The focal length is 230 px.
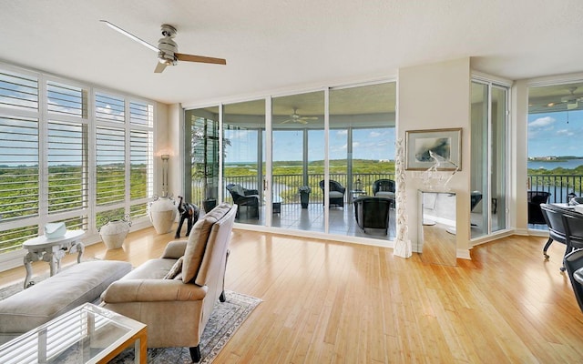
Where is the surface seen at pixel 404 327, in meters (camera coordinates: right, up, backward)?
(0.96, -1.24, -1.99)

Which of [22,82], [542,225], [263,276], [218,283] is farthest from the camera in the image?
[542,225]

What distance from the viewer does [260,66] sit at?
3.63m

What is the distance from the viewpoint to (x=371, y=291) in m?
2.55

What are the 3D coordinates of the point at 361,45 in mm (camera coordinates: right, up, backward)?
(884, 1728, -2969)

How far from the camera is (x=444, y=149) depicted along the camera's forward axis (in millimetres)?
3514

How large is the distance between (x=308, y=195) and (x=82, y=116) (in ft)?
14.4

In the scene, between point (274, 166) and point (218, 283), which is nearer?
point (218, 283)

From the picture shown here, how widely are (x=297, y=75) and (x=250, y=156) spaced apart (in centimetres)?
200

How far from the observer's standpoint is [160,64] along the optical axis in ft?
8.53

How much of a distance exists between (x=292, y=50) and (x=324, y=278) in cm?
296

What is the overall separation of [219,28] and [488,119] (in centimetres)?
467

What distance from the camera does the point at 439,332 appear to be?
6.31ft

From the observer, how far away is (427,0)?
2.14 metres

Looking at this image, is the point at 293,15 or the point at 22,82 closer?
the point at 293,15

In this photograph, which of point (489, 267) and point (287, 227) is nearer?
point (489, 267)

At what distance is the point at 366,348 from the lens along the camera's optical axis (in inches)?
69.3

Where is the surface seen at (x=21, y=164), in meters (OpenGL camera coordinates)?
(-3.94, 0.26, -3.41)

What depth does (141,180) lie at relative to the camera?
5.23 metres

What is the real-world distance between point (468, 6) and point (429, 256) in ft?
9.77

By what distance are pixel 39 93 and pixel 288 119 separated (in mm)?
4028

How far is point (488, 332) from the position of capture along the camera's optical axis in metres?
1.92

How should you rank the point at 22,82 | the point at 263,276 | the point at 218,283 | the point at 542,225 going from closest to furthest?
the point at 218,283 < the point at 263,276 < the point at 22,82 < the point at 542,225
